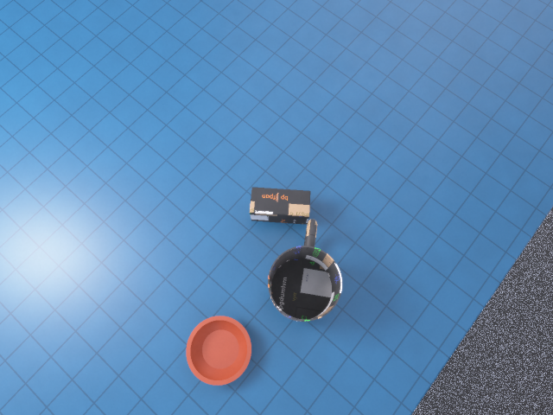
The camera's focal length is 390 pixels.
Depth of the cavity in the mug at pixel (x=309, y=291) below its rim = 2.4 inches
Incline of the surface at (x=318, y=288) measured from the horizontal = 0°
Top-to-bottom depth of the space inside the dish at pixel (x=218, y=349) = 0.5 inches
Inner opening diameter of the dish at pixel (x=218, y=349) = 2.3 inches
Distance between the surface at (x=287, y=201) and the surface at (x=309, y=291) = 4.0 inches
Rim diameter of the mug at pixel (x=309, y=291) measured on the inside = 2.7 inches
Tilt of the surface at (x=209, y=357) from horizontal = 1°
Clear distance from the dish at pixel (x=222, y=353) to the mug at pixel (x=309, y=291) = 1.5 inches
